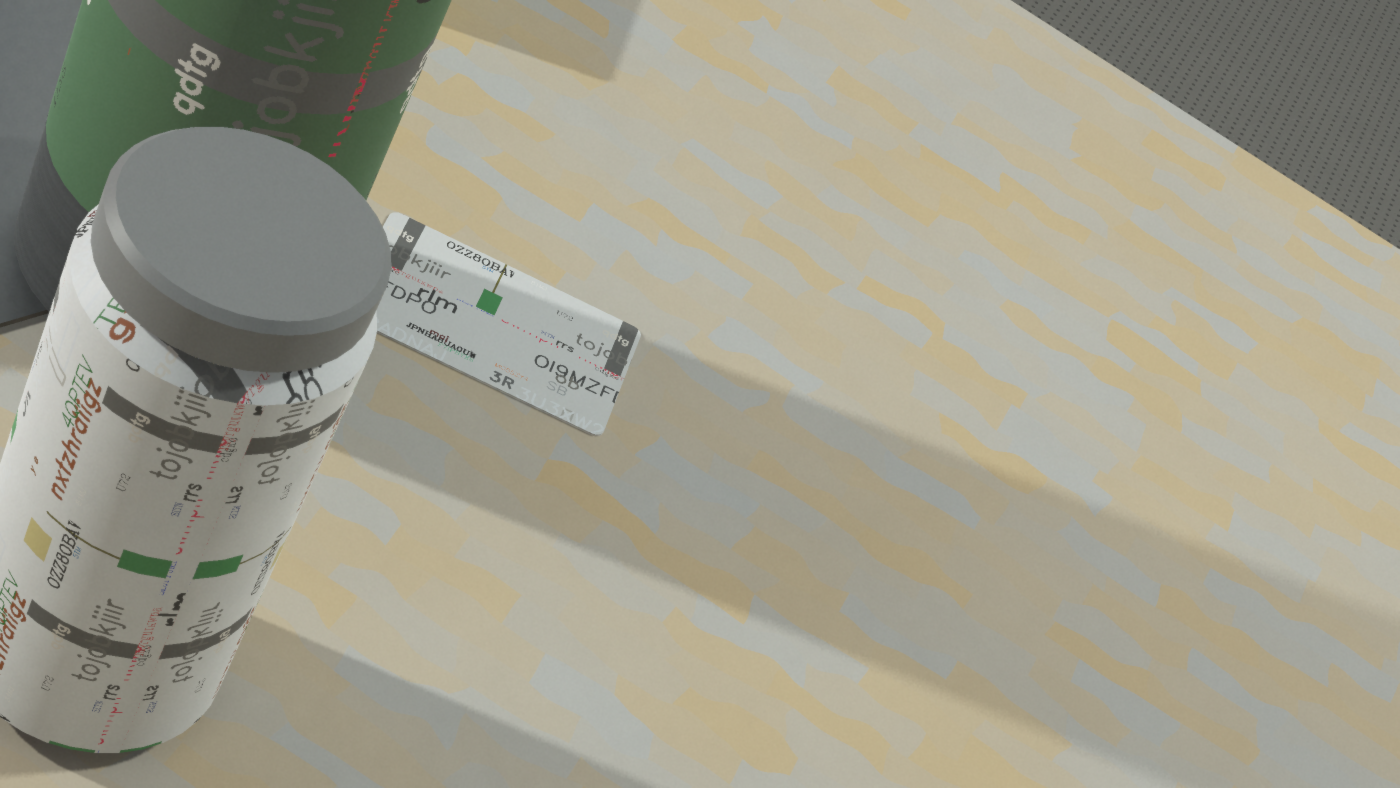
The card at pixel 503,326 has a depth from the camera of seven hundred forty-nine millimetres.
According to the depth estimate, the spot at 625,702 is six hundred sixty-six millimetres from the camera.
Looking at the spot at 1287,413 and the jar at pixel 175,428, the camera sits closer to the jar at pixel 175,428.
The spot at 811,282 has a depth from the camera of eight hundred twenty-seven millimetres.
